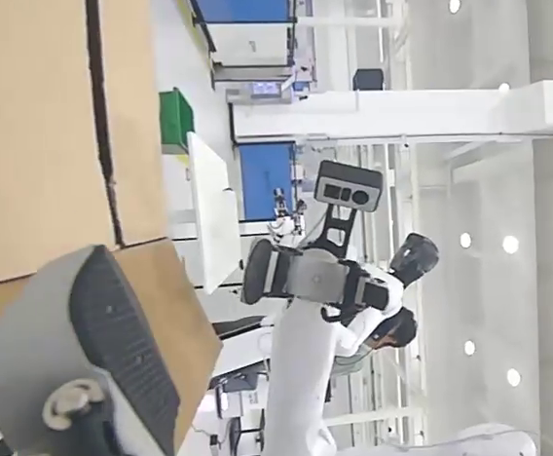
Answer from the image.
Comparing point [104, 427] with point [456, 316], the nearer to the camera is point [104, 427].
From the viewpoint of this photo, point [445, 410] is 5951 mm away.
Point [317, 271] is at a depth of 432 mm.
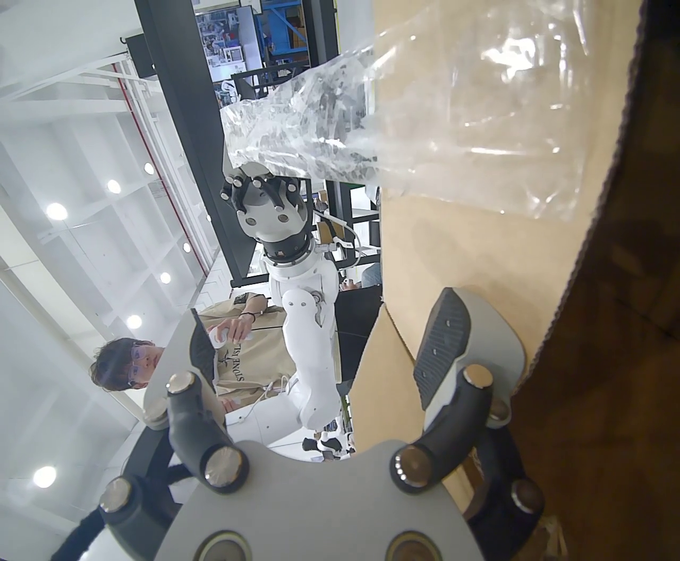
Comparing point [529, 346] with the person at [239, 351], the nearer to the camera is point [529, 346].
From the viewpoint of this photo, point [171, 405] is 69 mm away.
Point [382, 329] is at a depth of 199 mm.
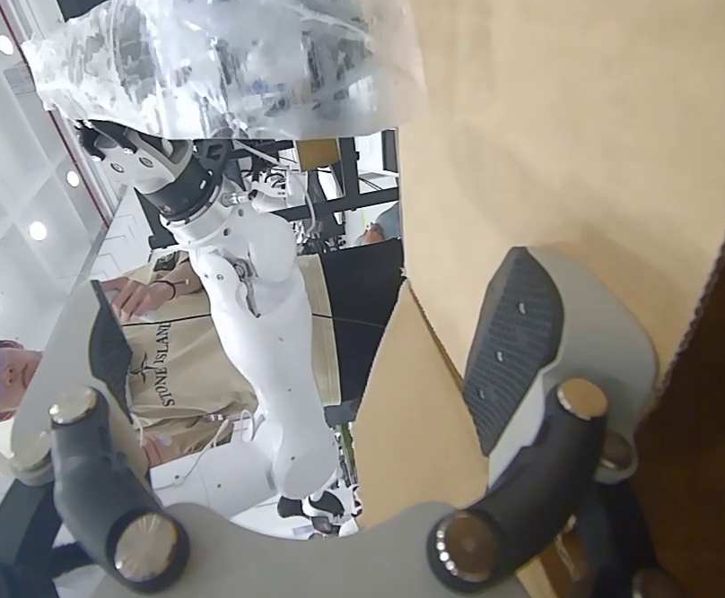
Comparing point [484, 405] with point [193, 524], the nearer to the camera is point [193, 524].
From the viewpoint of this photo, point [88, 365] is 88 mm away.
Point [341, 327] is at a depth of 857 mm.
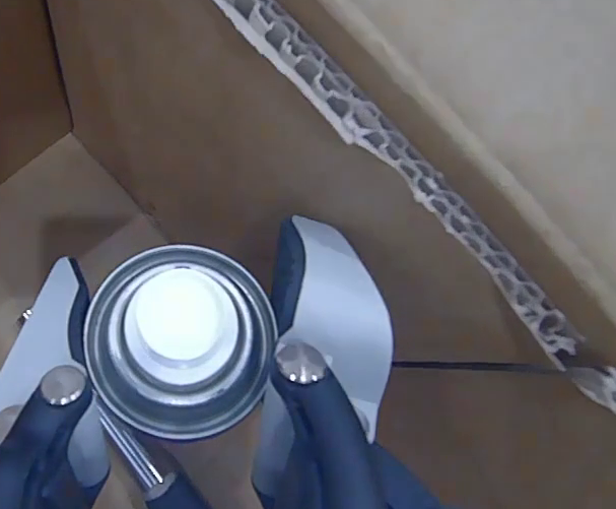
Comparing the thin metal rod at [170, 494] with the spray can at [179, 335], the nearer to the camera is the spray can.
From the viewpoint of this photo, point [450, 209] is 92 mm away.
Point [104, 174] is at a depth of 216 mm.
